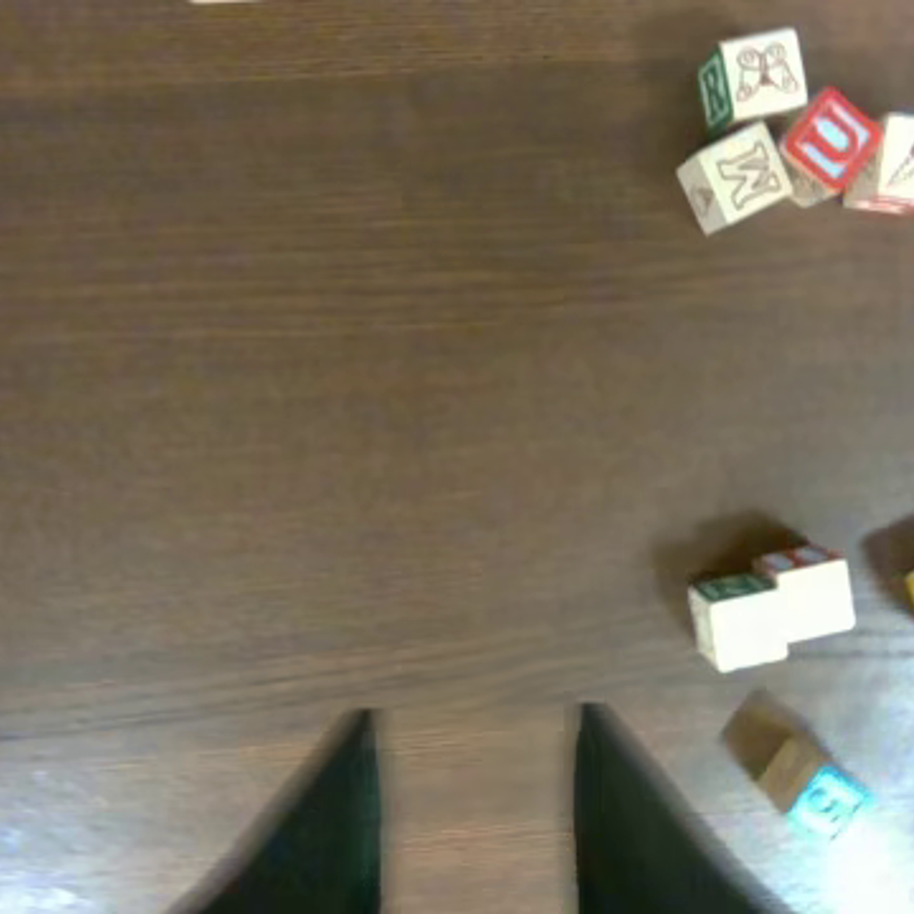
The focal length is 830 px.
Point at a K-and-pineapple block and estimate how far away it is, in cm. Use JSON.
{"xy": [750, 77], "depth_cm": 31.7}
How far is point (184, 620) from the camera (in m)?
0.355
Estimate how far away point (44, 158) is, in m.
0.332
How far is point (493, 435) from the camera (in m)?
0.356
